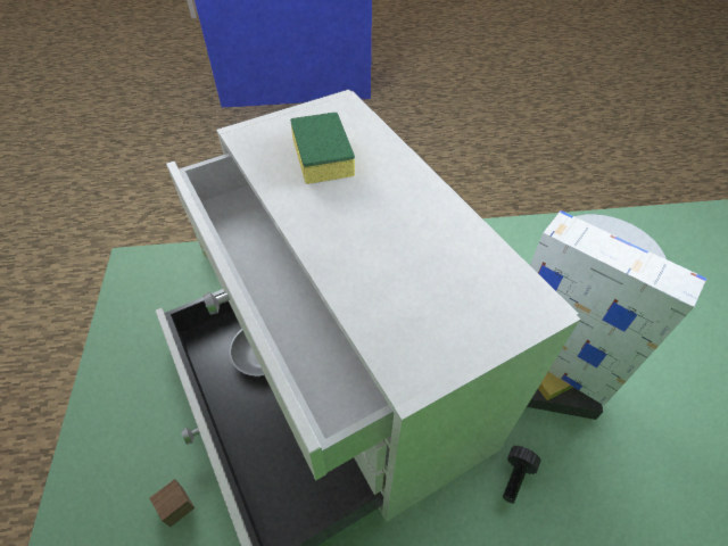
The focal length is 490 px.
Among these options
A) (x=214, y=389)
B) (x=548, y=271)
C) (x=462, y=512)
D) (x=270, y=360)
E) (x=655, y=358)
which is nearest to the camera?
(x=270, y=360)

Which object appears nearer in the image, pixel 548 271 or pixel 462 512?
pixel 548 271

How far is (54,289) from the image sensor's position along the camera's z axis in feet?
6.18

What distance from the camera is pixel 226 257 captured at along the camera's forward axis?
0.60 meters

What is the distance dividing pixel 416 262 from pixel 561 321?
16.5 cm

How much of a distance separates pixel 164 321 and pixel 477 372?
60.6 centimetres

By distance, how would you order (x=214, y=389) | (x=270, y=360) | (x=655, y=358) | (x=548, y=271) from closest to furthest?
(x=270, y=360)
(x=548, y=271)
(x=214, y=389)
(x=655, y=358)

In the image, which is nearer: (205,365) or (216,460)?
(216,460)

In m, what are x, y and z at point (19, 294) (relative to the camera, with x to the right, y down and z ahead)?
(-1.310, 0.080, 1.870)

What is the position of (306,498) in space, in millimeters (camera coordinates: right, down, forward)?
(-88, 347, 755)

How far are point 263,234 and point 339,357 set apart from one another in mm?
233

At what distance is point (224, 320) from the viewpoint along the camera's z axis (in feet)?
3.15

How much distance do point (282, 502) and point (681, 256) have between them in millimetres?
974

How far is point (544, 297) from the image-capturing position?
1.735 feet

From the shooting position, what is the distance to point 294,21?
2.35 metres

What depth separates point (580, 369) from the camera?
790 millimetres

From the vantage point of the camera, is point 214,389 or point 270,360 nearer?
point 270,360

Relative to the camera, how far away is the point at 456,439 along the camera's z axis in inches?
23.84

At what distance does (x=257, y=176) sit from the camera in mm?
653

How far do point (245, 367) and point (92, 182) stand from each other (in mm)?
1835

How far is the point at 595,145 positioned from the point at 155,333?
90.49 inches

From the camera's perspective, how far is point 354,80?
103.03 inches

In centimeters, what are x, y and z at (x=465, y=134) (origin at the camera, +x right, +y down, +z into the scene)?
(52.0, -70.7, 251.1)
